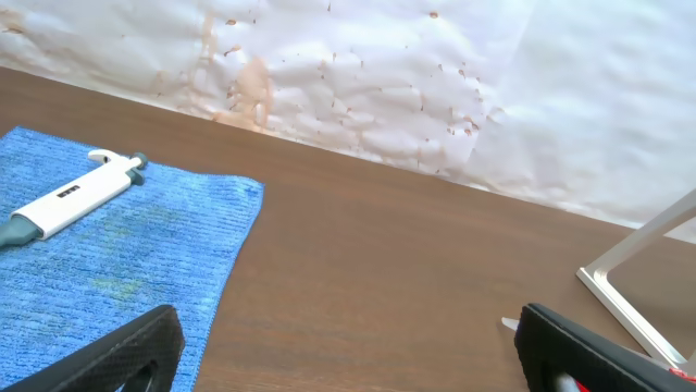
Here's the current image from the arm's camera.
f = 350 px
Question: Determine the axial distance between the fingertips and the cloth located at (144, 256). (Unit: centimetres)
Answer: About 17.0 centimetres.

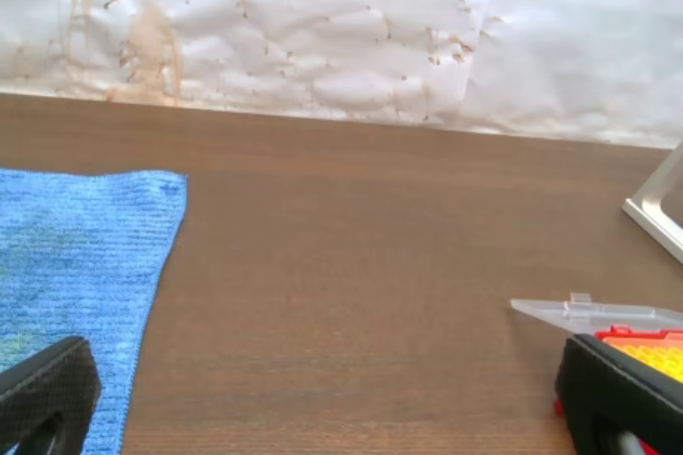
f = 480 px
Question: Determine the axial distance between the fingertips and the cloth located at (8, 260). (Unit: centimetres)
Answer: About 19.0 centimetres.

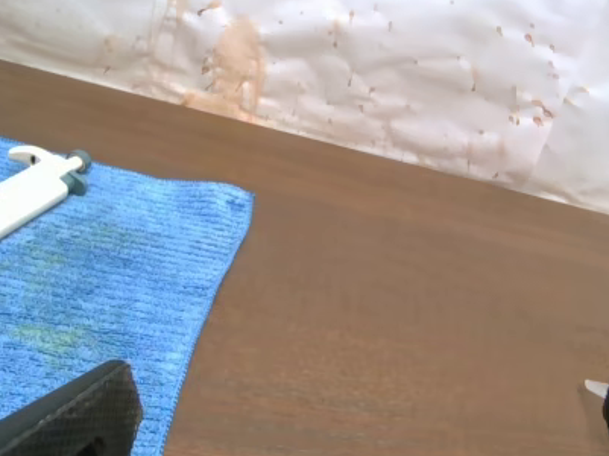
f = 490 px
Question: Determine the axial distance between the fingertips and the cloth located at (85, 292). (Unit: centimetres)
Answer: About 17.1 centimetres.

